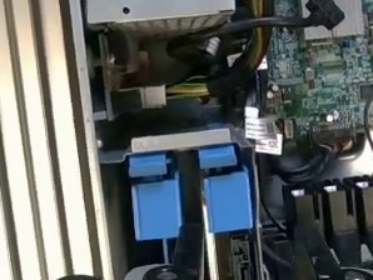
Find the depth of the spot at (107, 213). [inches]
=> 8.5 inches.
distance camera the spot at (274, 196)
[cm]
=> 36.2 centimetres.
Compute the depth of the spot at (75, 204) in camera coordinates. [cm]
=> 39.1 centimetres.
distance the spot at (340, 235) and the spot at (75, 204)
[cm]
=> 20.2 centimetres.
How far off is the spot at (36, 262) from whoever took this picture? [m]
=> 0.397 metres.
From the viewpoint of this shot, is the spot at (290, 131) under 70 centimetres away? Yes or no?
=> Yes.
